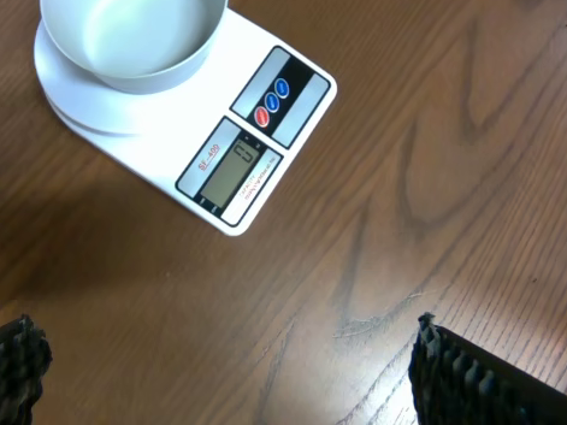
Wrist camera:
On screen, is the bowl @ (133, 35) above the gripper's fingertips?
yep
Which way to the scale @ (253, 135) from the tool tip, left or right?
right
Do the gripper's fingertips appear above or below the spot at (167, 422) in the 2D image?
above
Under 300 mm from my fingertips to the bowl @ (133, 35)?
yep
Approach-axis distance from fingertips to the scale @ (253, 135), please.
221 mm
